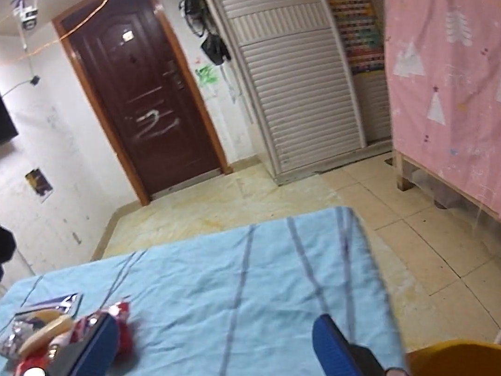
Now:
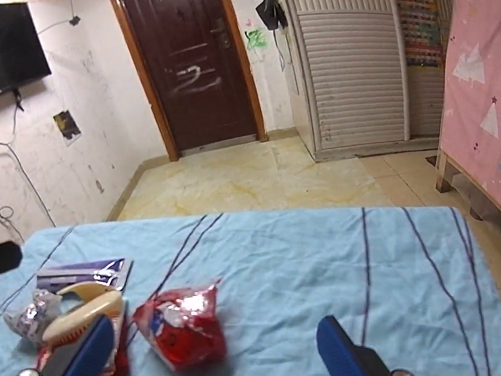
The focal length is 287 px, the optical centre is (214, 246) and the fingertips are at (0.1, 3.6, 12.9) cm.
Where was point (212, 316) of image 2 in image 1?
[125, 323]
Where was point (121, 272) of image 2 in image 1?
[74, 302]
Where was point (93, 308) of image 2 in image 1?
[49, 327]
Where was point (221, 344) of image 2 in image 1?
[131, 341]
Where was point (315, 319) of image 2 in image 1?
[198, 317]
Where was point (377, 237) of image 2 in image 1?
[259, 246]
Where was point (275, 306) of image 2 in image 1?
[172, 311]
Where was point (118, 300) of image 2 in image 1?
[67, 321]
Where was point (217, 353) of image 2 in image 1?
[125, 348]
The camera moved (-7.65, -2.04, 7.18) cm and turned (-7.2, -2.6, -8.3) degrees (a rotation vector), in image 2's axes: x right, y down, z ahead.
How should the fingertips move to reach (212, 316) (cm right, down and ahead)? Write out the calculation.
Match in image 1: (125, 323)
Lens distortion: too large to triangulate
Depth: about 17.2 cm
Right of the camera = (x - centre x) * depth / focal length = (212 - 214) * 17.2 / 287 = -0.1 cm
Down from the camera = (y - centre y) * depth / focal length = (316 - 246) * 17.2 / 287 = 4.2 cm
Offset = (right, down, depth) - fingertips = (-0.1, 4.2, 17.2) - (0.1, 3.6, 12.9) = (-0.2, 0.6, 4.3) cm
If I closed now, would that point be between the fingertips? no
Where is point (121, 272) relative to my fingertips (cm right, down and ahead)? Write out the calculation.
Match in image 1: (74, 302)
Lens distortion: too large to triangulate
Depth: about 26.7 cm
Right of the camera: about -9.0 cm
Down from the camera: about 2.5 cm
Offset = (right, down, depth) - fingertips = (-9.0, 2.5, 26.7) - (0.1, 3.6, 12.9) = (-9.1, -1.1, 13.8) cm
If I closed now, would that point be between the fingertips? no
